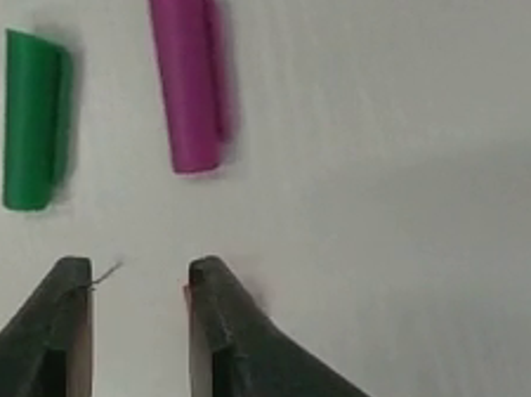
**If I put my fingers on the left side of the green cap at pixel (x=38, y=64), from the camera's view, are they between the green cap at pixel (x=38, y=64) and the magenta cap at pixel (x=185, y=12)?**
no

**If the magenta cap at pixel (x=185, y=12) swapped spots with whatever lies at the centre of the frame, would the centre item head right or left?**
left

